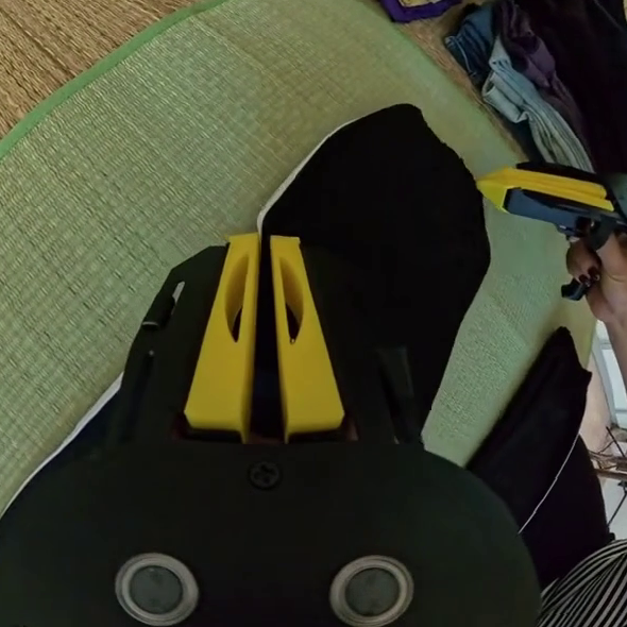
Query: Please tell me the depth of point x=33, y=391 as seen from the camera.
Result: ~16.4 centimeters
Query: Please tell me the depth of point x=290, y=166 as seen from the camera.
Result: ~24.3 centimeters
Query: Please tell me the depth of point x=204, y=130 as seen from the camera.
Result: ~21.1 centimeters
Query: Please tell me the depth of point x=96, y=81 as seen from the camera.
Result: ~16.7 centimeters
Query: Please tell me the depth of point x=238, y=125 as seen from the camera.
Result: ~22.3 centimeters
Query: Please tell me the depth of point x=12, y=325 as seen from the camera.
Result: ~15.6 centimeters
